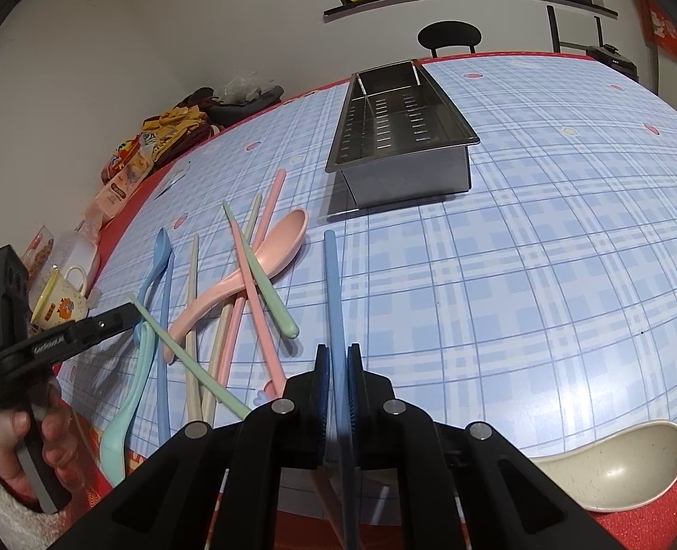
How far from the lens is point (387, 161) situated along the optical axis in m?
0.16

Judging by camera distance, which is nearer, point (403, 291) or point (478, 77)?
point (403, 291)

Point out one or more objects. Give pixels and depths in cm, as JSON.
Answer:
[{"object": "blue chopstick", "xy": [332, 287], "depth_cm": 15.8}, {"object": "steel tray", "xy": [467, 136], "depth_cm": 14.0}]

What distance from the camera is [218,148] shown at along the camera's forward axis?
1.548ft

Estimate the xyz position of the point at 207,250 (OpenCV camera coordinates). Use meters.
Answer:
(-0.124, -0.024, 0.245)

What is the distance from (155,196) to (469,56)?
2.227 feet

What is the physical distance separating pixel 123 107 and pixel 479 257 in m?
1.23

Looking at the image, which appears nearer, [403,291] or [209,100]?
[403,291]

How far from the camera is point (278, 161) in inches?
11.90

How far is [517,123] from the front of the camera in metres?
0.20

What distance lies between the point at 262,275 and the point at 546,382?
0.16 meters

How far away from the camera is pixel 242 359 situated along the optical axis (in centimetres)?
15.4

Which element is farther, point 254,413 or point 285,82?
point 285,82

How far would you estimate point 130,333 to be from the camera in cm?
22.1

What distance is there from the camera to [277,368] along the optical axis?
14.0 cm

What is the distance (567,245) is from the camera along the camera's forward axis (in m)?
0.12

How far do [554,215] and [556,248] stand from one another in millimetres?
27

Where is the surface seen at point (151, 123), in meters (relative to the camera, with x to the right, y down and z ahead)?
(-0.721, -0.593, 0.796)
